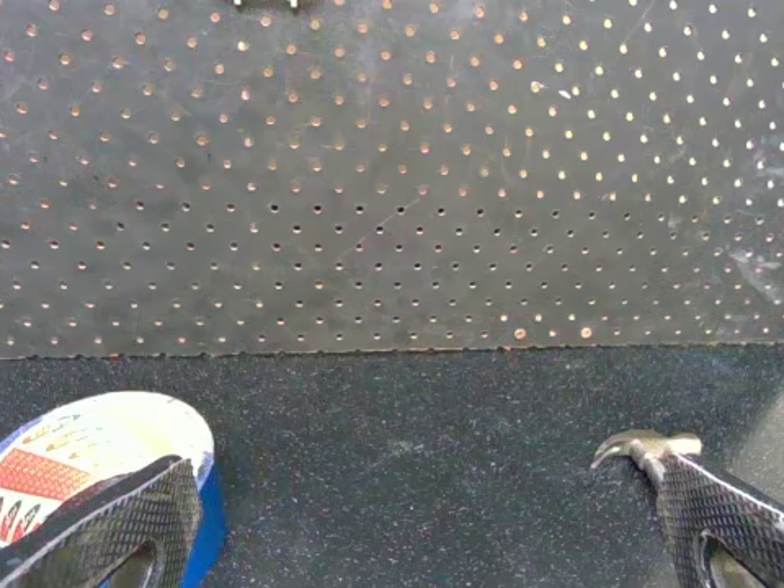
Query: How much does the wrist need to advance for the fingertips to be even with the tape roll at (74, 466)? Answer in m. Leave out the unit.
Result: 0.109
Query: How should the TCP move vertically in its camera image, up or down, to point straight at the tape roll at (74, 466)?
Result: down
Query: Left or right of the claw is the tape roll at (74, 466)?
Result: left
